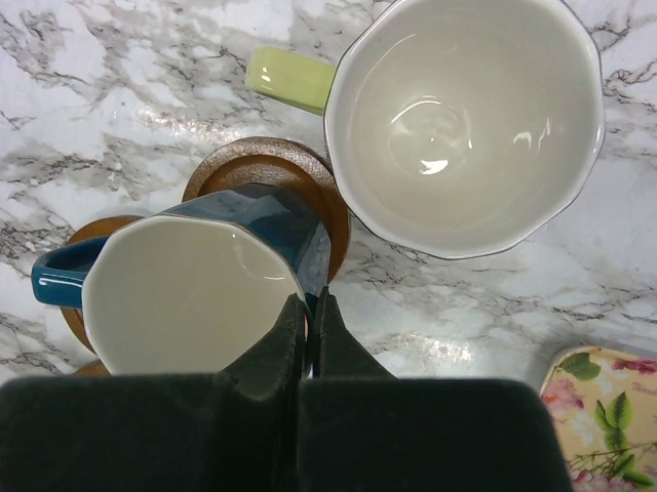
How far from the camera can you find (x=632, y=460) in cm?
25.8

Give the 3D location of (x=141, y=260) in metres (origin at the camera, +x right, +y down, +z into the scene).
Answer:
(-0.067, 0.004, 0.141)

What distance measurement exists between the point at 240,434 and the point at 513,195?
4.56 inches

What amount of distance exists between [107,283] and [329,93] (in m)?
0.10

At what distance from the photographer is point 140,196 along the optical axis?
270 mm

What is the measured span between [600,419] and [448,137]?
0.674ft

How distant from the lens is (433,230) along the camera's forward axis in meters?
0.13

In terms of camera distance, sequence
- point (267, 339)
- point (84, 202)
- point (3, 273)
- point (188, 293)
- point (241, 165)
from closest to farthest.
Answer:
point (267, 339)
point (188, 293)
point (241, 165)
point (84, 202)
point (3, 273)

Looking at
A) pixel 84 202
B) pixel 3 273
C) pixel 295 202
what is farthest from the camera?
pixel 3 273

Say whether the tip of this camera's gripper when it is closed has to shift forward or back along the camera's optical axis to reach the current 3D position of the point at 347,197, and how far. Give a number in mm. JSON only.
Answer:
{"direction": "back", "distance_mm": 18}

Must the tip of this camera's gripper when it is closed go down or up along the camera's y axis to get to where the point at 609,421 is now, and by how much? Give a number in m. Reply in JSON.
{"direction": "down", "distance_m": 0.092}

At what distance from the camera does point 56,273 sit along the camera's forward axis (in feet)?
0.49

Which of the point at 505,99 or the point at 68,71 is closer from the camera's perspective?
the point at 505,99

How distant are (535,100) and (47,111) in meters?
0.29

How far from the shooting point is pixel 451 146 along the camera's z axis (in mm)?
237

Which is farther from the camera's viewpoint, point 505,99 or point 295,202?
point 295,202

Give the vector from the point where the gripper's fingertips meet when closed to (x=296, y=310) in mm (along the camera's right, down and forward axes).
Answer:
(-5, -1, -26)

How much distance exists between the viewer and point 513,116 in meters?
0.13

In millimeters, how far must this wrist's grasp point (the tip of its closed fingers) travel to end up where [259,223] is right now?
35

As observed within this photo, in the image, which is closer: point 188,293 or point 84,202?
point 188,293

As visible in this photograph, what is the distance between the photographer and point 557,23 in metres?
0.11

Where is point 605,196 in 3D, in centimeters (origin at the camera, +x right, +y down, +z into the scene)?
(15.9, -3.0, 23.2)

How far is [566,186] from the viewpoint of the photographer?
12.2 cm

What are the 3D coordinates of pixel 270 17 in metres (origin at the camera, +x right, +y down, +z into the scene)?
(-0.036, -0.136, 0.235)

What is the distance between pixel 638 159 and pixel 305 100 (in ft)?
0.66

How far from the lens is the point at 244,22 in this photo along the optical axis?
238 mm
